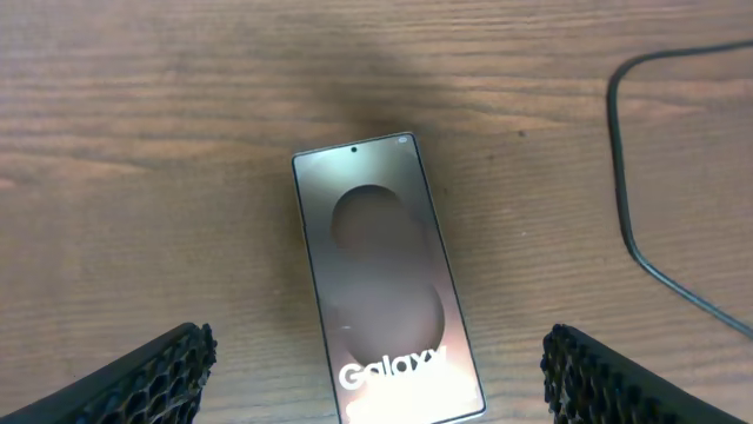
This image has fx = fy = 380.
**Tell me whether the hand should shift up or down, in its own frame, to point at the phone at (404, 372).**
down

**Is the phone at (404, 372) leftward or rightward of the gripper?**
right

